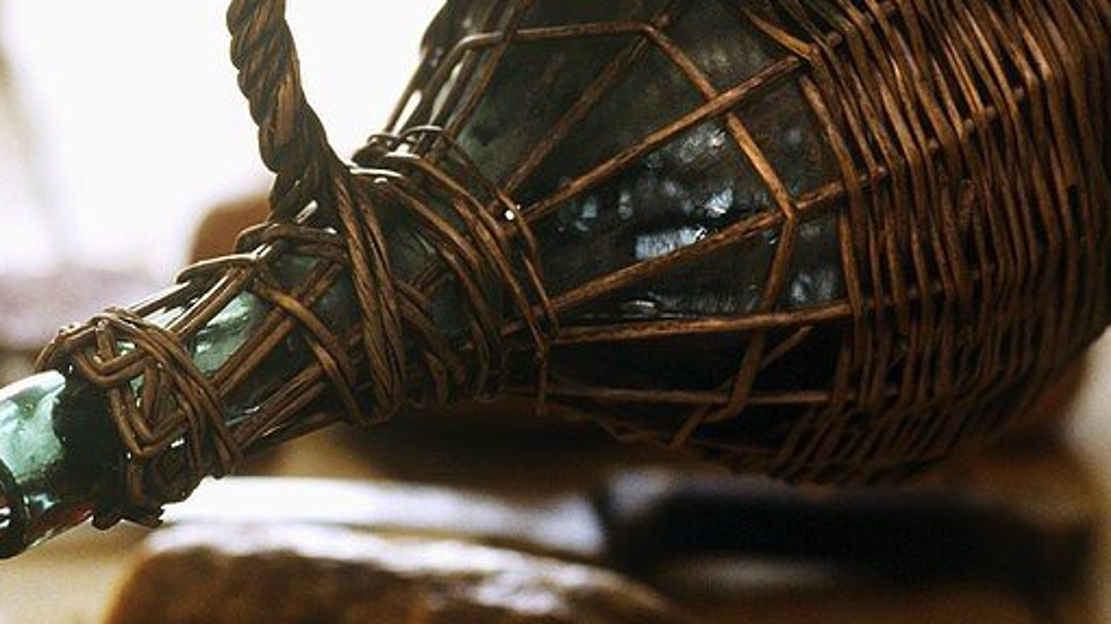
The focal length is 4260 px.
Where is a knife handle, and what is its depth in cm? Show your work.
Pixel: (844, 529)
Opposite edges: (601, 514), (1088, 548)
Apparent size = sqrt((1088 - 601)^2 + (548 - 514)^2) = 488 px
True size: about 12.1 cm
Distance = focal length * true size / apparent size = 4260 * 12.1 / 488 = 105.6 cm
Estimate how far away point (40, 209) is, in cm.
123.2
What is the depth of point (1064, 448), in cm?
113.6
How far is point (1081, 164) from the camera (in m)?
0.799
